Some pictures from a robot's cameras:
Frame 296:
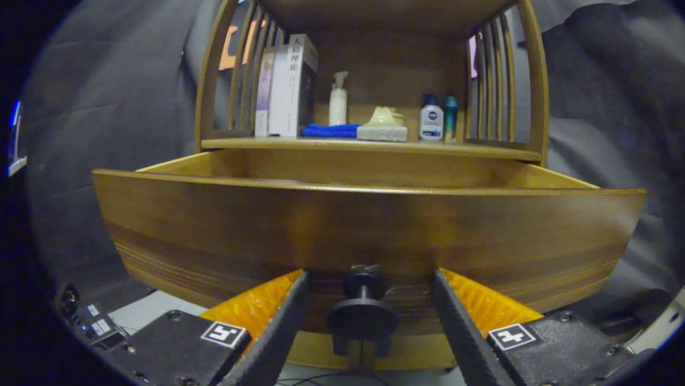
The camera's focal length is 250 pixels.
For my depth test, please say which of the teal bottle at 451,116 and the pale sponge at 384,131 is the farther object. the teal bottle
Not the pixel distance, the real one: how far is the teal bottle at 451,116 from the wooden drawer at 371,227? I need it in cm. 55.8 cm
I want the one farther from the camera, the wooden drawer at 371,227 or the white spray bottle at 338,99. the white spray bottle
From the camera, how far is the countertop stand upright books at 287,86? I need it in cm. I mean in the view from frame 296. 45.7 cm
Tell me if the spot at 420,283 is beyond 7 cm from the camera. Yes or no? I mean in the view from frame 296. yes
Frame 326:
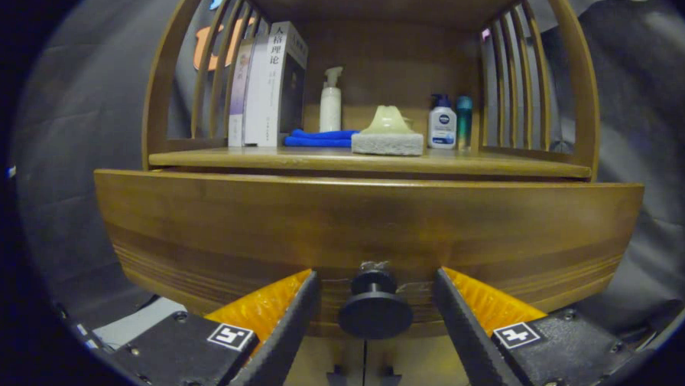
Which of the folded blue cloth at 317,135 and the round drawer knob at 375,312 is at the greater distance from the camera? the folded blue cloth
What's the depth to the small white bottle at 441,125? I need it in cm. 46.1 cm
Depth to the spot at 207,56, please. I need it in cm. 27.8 cm
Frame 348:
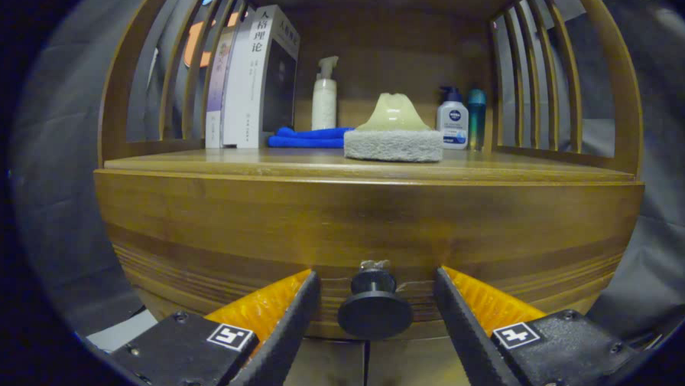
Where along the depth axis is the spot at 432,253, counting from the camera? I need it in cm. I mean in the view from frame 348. 13.8 cm
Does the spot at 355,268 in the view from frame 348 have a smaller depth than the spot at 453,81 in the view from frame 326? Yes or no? yes
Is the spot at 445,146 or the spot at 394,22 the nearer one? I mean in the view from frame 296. the spot at 445,146
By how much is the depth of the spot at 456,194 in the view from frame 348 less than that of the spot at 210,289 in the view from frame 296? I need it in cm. 4.5 cm
